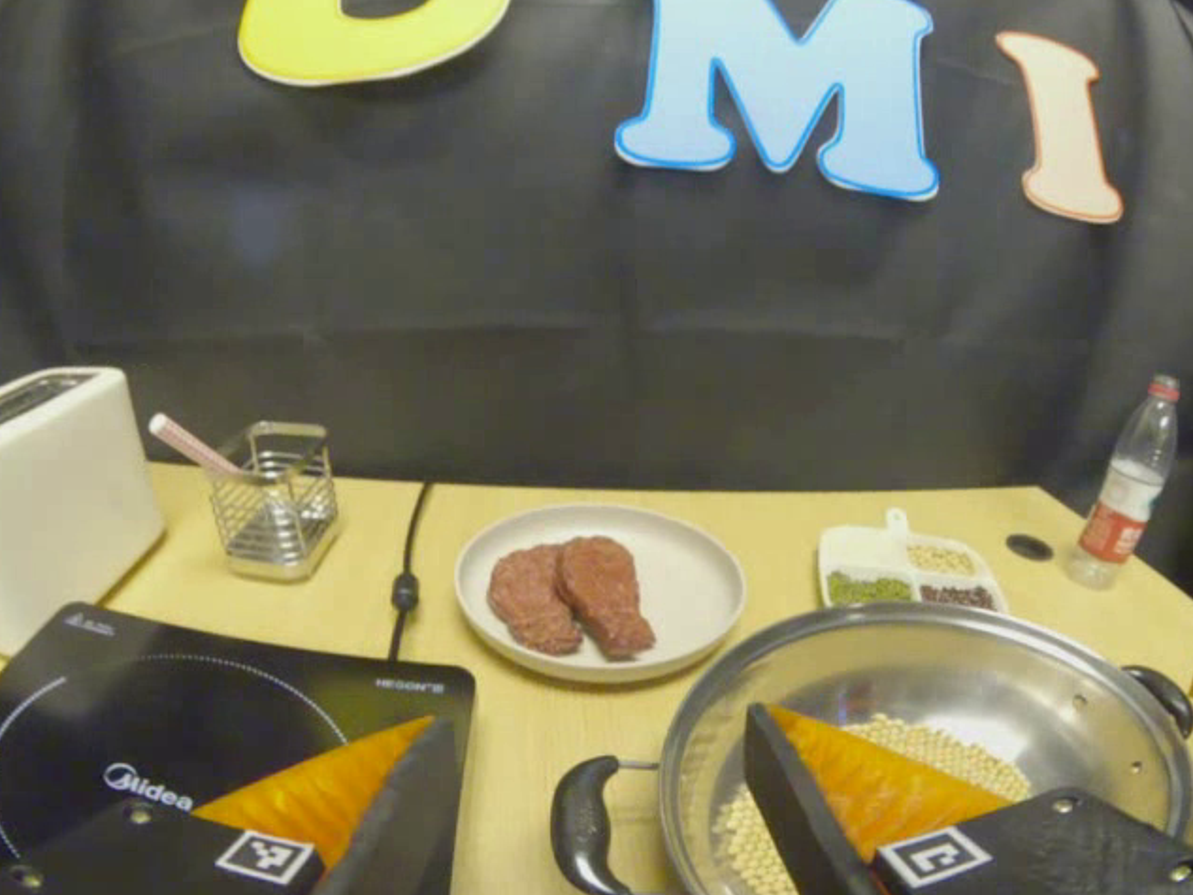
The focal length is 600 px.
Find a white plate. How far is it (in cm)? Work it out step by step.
Location: (692, 586)
Opposite edges: (457, 593), (745, 593)
Size in pixels = 745 − 457 = 288 px
True size ≈ 21.4 cm
Distance from the camera = focal length × true size / size in pixels = 600 × 21.4 / 288 = 44.6 cm
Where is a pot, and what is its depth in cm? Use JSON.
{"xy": [969, 671], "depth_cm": 29.4}
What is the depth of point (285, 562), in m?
0.422
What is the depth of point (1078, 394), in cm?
65.8
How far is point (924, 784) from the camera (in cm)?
9.2
